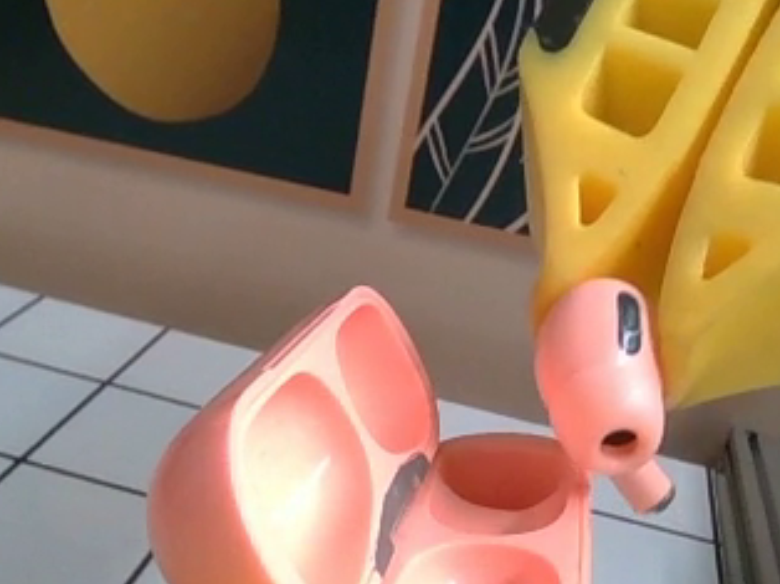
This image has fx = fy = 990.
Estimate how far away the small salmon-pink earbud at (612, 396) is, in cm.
10.2
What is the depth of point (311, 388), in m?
0.10
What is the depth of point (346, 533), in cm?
9.1
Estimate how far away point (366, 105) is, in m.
0.70
